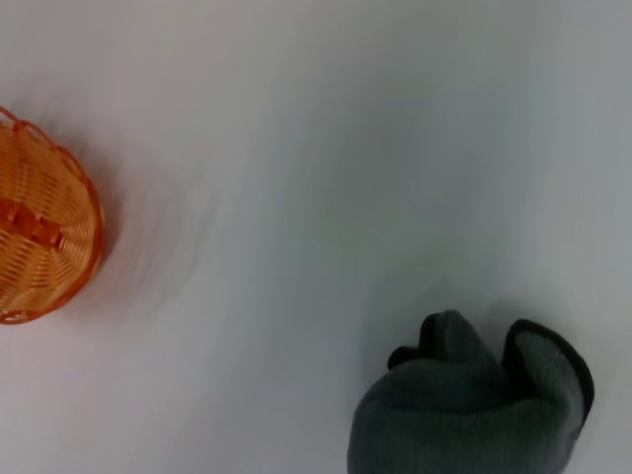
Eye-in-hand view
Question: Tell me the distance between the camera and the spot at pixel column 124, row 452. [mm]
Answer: Approx. 334 mm.

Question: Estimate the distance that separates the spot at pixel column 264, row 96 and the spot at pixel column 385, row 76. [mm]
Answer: Approx. 64 mm.

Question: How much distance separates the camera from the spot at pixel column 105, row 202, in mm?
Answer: Approx. 337 mm.

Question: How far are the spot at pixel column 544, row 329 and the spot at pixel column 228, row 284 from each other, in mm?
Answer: Approx. 157 mm.

